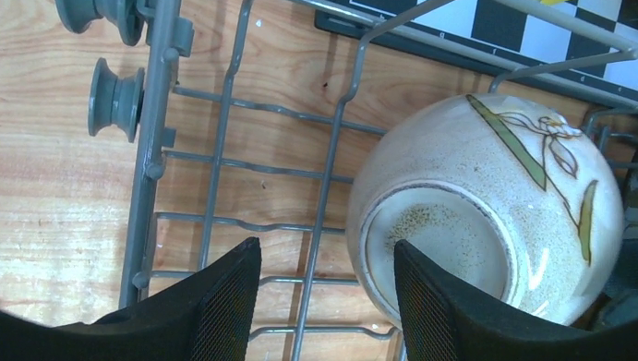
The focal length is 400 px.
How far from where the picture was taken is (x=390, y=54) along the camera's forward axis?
0.730ft

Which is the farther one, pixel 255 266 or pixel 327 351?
pixel 327 351

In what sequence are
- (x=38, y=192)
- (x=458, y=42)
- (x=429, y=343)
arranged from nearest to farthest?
(x=429, y=343)
(x=38, y=192)
(x=458, y=42)

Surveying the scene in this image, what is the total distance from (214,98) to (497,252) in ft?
0.45

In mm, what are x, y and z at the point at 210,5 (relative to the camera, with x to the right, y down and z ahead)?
(-51, -82, 189)

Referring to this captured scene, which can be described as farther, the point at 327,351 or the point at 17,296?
the point at 327,351

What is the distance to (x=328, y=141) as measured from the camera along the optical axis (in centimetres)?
21.7

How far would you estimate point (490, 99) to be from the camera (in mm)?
155

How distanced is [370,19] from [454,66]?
7.8cm

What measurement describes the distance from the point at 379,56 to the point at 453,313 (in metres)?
0.17

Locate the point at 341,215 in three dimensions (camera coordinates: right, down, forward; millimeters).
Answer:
(12, 20, 224)

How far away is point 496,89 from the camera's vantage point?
0.774ft

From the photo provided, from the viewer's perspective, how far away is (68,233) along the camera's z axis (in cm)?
18.2

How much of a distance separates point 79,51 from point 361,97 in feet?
0.44

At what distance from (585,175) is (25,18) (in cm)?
22.4

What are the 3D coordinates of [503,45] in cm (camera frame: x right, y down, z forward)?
(10.3, -7.5, 22.3)

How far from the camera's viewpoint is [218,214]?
0.662 feet

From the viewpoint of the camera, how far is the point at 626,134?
0.928 ft

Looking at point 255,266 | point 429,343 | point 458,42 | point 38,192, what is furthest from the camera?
point 458,42

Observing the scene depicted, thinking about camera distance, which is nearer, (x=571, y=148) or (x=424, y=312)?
(x=424, y=312)

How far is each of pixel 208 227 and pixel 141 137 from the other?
0.10 meters

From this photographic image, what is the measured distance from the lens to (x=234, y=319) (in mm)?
104

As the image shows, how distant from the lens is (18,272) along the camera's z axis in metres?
0.18
